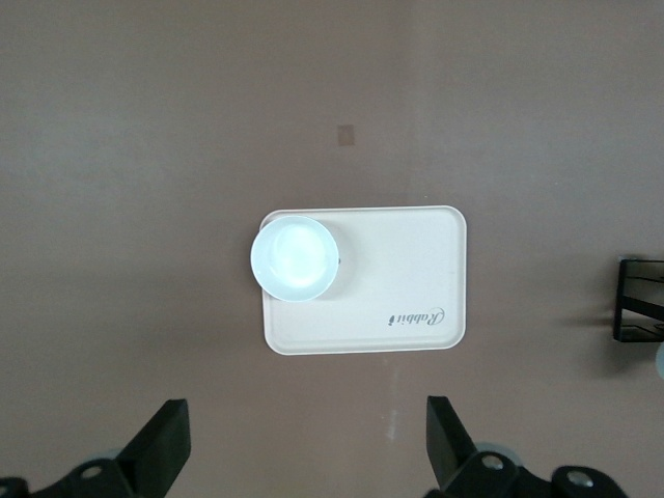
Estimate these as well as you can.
[request] I'm trying to aim at the bowl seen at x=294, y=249 — tell me the sideways and up/down shift.
[reply] Move 5.0cm to the left and 3.1cm up.
[request] 20cm forward along the gripper axis — would that still leave it short of the bowl? (yes/no)
[reply] Yes
